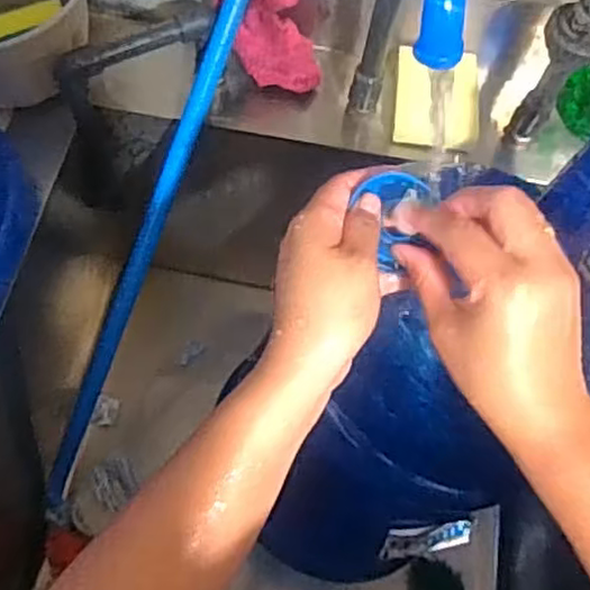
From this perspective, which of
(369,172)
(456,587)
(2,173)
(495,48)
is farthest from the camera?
(456,587)

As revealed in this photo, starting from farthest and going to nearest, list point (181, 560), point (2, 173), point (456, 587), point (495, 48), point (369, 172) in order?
1. point (456, 587)
2. point (495, 48)
3. point (2, 173)
4. point (369, 172)
5. point (181, 560)

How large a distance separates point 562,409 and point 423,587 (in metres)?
0.57

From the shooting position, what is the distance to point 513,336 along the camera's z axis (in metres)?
0.36

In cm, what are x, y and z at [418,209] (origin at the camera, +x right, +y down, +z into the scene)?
(6.6, -4.6, 39.5)

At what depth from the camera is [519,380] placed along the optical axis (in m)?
0.37

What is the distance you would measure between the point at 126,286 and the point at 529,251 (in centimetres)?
45.0

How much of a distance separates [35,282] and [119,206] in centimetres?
12.6

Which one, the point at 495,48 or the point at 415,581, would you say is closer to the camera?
the point at 495,48

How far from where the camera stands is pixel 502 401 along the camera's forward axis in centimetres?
37.5

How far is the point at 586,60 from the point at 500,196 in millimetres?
260

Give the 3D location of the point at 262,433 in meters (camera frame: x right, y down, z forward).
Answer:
(-0.017, 0.067, 0.367)

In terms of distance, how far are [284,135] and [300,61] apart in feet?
0.26

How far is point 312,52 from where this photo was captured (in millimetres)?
706

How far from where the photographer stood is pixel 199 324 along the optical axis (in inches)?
37.11

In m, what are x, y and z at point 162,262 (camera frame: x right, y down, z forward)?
(-0.169, -0.042, 0.922)

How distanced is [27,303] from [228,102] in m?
0.31

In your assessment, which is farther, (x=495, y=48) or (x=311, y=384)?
(x=495, y=48)

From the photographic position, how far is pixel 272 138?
28.08 inches

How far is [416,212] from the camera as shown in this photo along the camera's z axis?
1.291ft

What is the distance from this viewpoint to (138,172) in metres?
0.78

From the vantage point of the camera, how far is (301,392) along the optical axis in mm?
371

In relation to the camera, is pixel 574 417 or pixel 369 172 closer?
pixel 574 417
